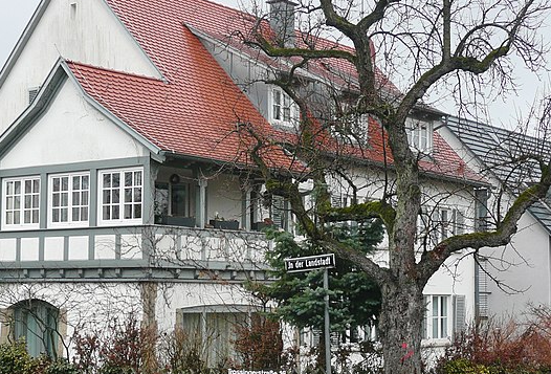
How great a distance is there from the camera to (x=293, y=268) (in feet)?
59.9

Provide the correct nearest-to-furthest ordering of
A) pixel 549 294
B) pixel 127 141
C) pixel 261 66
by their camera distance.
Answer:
pixel 127 141, pixel 261 66, pixel 549 294

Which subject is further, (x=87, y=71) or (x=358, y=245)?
(x=87, y=71)

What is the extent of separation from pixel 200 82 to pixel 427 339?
11264 millimetres

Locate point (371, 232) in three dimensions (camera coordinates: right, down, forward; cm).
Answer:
(175, 82, 2014)

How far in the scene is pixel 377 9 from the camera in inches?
741

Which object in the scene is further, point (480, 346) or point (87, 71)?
point (87, 71)

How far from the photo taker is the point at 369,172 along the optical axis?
31.8 m

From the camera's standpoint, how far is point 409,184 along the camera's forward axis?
1871 centimetres

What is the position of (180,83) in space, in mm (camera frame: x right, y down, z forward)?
(-2597, -2841, 30190)

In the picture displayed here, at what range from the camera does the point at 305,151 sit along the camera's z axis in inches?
787

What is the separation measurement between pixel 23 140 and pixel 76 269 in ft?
13.0

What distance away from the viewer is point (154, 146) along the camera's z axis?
25.1 meters

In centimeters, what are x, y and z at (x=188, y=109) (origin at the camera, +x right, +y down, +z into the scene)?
(-229, -203, 2888)

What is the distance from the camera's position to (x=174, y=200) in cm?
2873

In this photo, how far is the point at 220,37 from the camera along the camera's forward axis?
33380 mm

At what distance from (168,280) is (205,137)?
13.1 feet

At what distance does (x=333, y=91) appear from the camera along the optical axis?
65.7 ft

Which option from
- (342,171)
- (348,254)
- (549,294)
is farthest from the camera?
(549,294)

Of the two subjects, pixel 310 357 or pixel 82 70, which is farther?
pixel 82 70

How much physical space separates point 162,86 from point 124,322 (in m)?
7.59

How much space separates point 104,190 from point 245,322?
6.55 metres

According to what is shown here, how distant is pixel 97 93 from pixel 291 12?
819 cm
